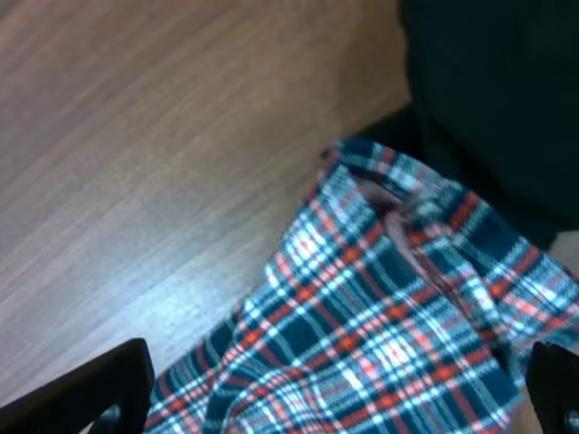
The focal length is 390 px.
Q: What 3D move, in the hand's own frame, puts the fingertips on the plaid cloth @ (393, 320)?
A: Right by 0.022 m, then down by 0.055 m, then forward by 0.082 m.
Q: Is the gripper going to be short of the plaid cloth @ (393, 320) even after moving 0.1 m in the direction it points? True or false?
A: False.
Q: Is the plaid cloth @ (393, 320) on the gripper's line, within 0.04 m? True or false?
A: False.
